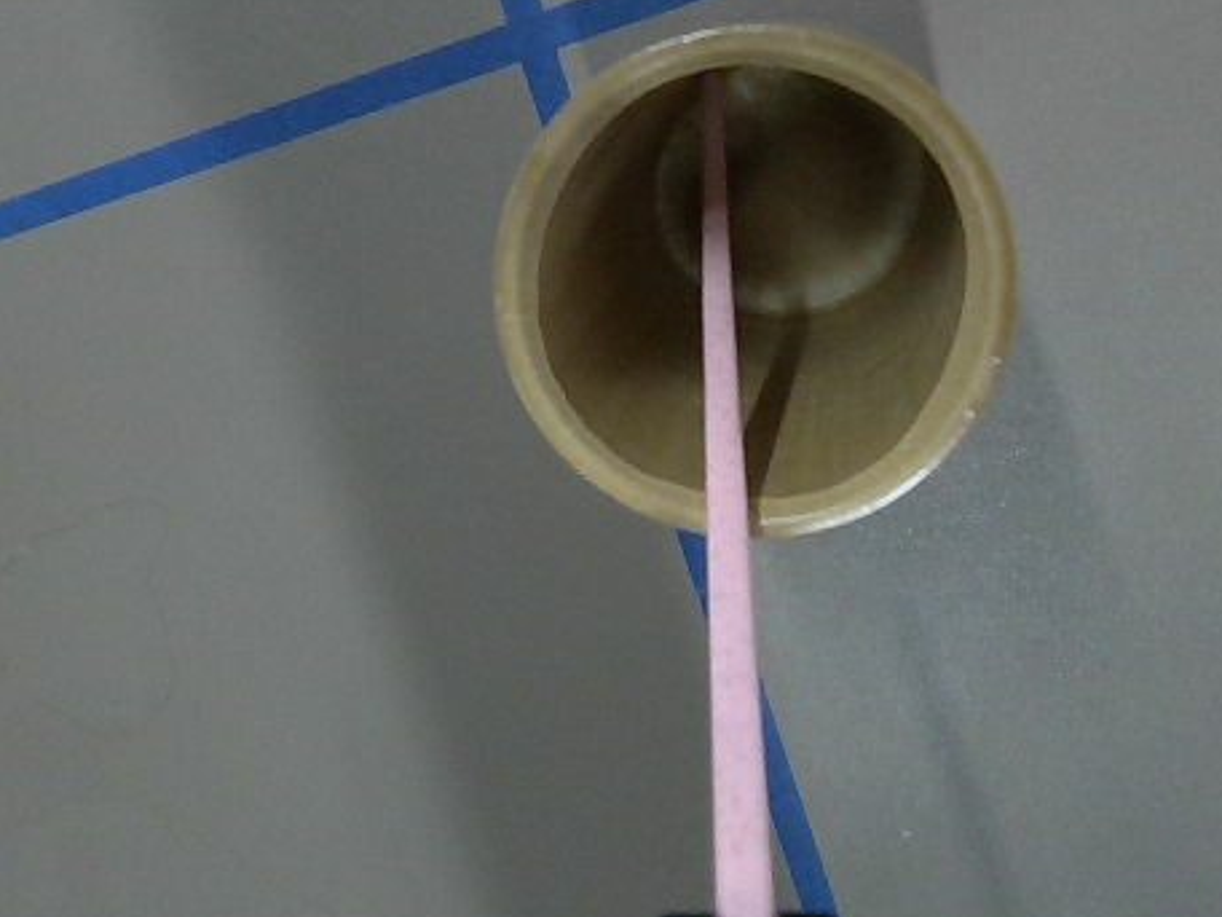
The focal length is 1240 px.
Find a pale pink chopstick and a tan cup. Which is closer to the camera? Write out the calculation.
Pale pink chopstick: at (743, 902), depth ≈ 13.2 cm
Tan cup: at (869, 221), depth ≈ 28.5 cm
Comparison: 13.2 < 28.5
Answer: pale pink chopstick
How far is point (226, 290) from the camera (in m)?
0.347
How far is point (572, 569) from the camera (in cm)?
35.2
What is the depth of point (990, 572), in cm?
33.2
